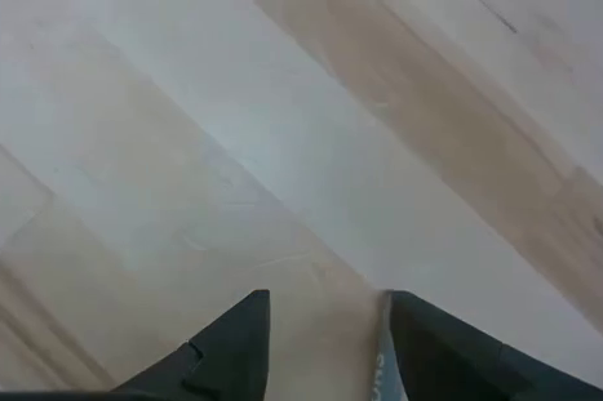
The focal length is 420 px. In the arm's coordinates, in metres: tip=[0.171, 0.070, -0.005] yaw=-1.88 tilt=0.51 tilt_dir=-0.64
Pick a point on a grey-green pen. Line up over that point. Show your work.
Grey-green pen: at (375, 395)
Where the gripper would land: (317, 303)
Gap right in the image ≈ 0.017 m
Gap up in the image ≈ -0.027 m
Image right, in the arm's axes = (cos(yaw), sin(yaw)) = (cos(-1.88), sin(-1.88)) = (-0.304, -0.953)
Image up, in the arm's axes = (-sin(yaw), cos(yaw)) = (0.953, -0.304)
Move = gap right × image right + gap up × image up = 0.017 × (-0.304, -0.953) + (-0.027) × (0.953, -0.304) = (-0.031, -0.008) m
New position = tip + move = (0.171, 0.070) + (-0.031, -0.008) = (0.140, 0.062) m
Length of the move = √((-0.031)² + (-0.008)²) = 0.032 m
Already lined up (within 0.02 m)? 0.032 ≥ 0.02, so no
